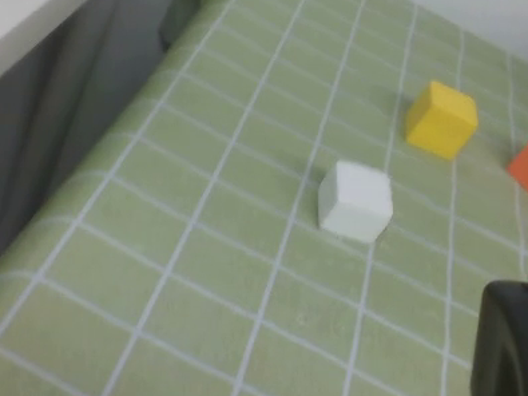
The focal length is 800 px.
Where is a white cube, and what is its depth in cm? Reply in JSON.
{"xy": [354, 198], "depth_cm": 45.5}
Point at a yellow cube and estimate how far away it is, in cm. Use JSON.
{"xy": [440, 118], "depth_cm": 57.1}
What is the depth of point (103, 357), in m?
0.34
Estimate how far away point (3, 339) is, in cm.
33.1
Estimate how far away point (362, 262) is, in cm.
45.8
